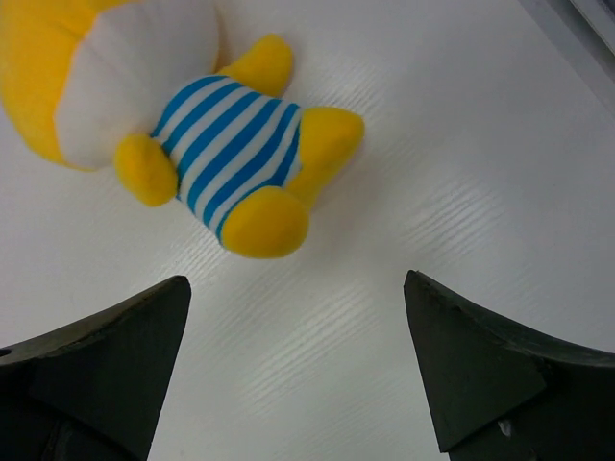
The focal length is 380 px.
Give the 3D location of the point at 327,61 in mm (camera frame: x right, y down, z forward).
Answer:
(11, -105, 231)

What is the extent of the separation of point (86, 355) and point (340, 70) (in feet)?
0.682

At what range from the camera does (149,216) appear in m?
0.264

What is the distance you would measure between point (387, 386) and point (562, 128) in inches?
8.04

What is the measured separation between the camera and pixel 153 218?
0.865ft

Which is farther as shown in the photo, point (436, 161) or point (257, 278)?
point (257, 278)

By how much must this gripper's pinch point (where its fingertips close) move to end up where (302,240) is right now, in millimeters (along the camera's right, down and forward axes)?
(2, -16, 42)

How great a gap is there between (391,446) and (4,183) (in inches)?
13.50

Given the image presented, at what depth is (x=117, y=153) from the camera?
17.1 cm

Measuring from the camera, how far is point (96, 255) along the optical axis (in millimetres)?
274

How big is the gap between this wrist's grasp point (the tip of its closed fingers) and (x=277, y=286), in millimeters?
118

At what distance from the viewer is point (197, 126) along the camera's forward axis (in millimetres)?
176

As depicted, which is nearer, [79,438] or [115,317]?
[79,438]

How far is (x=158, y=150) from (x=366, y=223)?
0.135 meters

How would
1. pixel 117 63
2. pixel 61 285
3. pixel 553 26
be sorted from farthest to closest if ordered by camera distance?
pixel 61 285, pixel 553 26, pixel 117 63

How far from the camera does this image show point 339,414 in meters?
0.282

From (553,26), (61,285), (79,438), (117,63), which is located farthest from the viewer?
(61,285)

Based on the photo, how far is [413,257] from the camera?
0.825ft

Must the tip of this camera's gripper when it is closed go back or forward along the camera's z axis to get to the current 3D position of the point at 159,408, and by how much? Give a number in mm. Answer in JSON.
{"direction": "back", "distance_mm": 30}

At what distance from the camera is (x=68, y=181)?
264 millimetres

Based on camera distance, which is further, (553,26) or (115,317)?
(553,26)

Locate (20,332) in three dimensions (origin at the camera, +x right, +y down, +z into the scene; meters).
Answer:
(-0.227, 0.078, 0.296)

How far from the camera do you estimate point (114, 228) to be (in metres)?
0.268

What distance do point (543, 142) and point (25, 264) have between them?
14.51 inches

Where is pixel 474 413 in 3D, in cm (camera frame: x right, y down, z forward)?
(3.8, 4.1, 8.6)

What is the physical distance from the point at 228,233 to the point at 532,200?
0.620ft

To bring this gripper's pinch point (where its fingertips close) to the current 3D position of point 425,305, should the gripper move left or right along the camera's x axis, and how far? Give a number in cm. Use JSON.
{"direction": "right", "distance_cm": 4.2}
